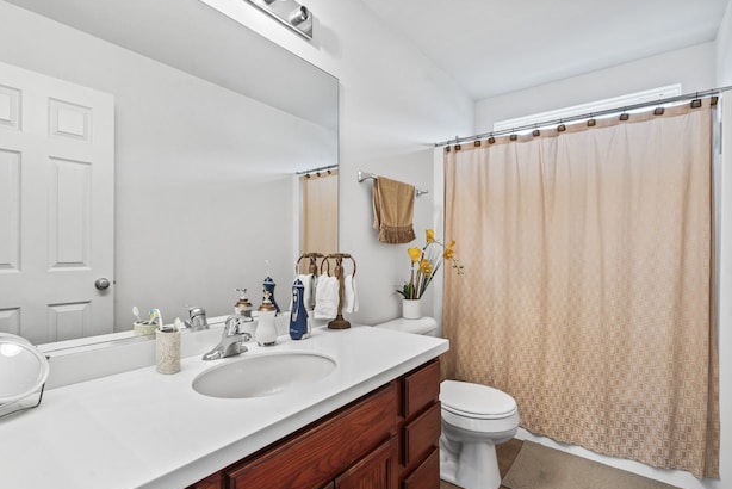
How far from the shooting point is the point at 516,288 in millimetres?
2315

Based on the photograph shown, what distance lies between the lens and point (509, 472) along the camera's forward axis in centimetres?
199

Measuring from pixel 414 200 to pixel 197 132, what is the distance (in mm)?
1404

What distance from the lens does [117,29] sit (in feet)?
3.41

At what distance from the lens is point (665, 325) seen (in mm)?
1912

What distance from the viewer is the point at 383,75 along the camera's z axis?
209 cm

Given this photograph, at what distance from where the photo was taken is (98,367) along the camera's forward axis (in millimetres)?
982

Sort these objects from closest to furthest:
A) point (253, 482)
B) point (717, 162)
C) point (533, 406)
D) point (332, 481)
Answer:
point (253, 482) < point (332, 481) < point (717, 162) < point (533, 406)

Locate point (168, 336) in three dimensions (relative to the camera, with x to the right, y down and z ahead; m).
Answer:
(-0.56, 0.26, 1.03)

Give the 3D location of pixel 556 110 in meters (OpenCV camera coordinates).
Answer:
(1.43, -1.01, 2.82)

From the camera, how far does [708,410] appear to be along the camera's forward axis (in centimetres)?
182

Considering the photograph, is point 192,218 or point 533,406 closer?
point 192,218

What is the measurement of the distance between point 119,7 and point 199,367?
1064 mm

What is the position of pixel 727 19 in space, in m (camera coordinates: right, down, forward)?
(1.91, -1.18, 1.99)

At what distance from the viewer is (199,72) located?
124 centimetres

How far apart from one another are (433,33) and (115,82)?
1.83 meters

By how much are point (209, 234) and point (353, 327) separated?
801mm

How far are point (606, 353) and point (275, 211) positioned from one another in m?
1.93

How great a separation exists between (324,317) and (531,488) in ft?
4.53

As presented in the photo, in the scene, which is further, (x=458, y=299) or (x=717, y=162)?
(x=458, y=299)

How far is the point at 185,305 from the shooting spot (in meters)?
1.19

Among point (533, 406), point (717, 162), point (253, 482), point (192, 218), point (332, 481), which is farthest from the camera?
point (533, 406)

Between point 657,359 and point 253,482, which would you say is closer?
point 253,482
